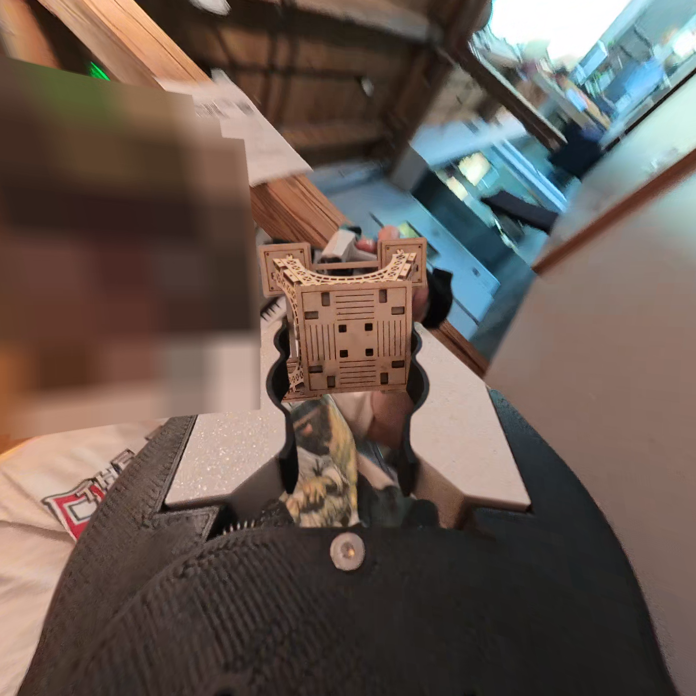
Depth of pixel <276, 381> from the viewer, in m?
The depth is 0.099m.
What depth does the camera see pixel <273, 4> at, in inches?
Estimated at 95.8in.
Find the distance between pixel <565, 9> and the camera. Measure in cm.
Roughly 365.0cm from the viewpoint.
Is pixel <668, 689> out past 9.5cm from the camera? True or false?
False.
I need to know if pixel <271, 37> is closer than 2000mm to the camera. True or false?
False.
